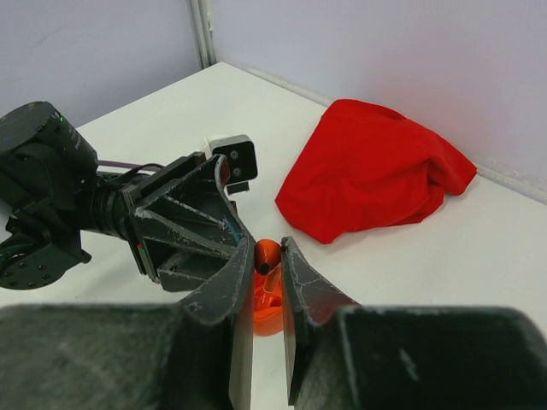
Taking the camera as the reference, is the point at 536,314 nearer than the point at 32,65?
Yes

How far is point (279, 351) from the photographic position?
1.129ft

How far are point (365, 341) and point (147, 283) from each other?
0.411 metres

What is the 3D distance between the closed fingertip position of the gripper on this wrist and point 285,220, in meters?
0.312

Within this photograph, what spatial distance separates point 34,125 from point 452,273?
437 mm

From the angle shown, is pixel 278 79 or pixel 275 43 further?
pixel 278 79

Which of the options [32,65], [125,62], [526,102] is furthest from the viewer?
[125,62]

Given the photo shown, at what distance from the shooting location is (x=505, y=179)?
48.8cm

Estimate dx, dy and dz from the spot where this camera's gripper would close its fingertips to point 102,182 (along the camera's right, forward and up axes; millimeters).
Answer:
(-137, 119, 36)

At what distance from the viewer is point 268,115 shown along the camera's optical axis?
0.636 metres

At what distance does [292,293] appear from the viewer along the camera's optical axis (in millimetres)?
86

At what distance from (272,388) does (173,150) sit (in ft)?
1.342

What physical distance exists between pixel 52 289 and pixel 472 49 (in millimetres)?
608

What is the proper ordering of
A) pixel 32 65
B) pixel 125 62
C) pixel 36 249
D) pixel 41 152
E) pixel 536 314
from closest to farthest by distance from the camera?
pixel 41 152
pixel 36 249
pixel 536 314
pixel 32 65
pixel 125 62

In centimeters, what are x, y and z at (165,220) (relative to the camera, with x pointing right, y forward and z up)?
(-6.6, 20.4, -0.9)

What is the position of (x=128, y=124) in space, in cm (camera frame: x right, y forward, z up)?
(-27.7, 63.4, 15.6)

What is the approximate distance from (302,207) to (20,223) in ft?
0.997

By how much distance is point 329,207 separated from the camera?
429mm

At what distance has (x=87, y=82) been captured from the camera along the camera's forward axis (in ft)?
2.158

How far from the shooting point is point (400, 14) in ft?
1.524

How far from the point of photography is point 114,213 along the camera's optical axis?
0.257 meters

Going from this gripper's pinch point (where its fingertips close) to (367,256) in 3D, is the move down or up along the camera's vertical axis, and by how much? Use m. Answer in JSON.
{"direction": "down", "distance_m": 0.047}

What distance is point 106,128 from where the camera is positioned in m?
0.627

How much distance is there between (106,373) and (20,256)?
0.965 ft

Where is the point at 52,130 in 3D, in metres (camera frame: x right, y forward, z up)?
(-0.153, 0.228, 0.053)

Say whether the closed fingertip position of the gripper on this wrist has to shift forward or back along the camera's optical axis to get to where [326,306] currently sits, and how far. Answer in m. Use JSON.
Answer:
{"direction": "back", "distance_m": 0.074}

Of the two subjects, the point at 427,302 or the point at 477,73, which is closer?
the point at 427,302
